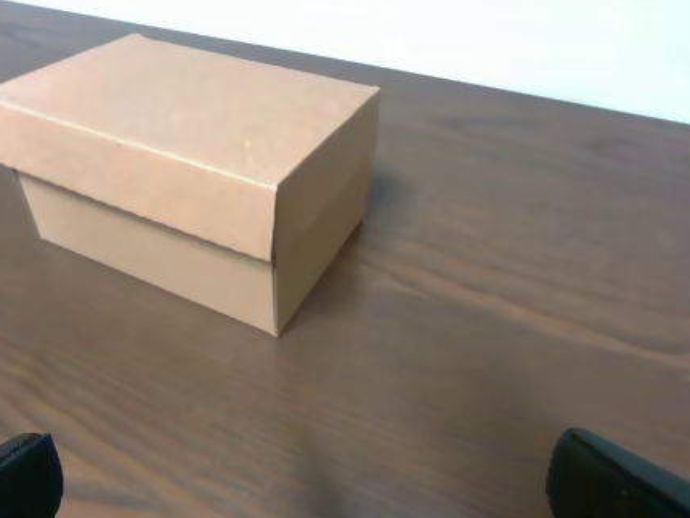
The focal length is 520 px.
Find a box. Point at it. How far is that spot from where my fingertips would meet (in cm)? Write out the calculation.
Where the fingertips would meet: pixel (297, 471), depth ≈ 9.5 cm
Box: pixel (186, 153), depth ≈ 24.8 cm
Forward = object depth - fingertip depth = 24.8 - 9.5 = 15.3 cm
Right of the fingertips ≈ -5.3 cm
Down from the fingertips ≈ -9.5 cm
Distance = sqrt(forward^2 + right^2 + down^2) = sqrt(15.3^2 + (-5.3)^2 + (-9.5)^2) = 18.8 cm
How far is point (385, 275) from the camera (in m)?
0.342
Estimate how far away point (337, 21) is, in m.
0.598
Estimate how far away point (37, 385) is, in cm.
27.6
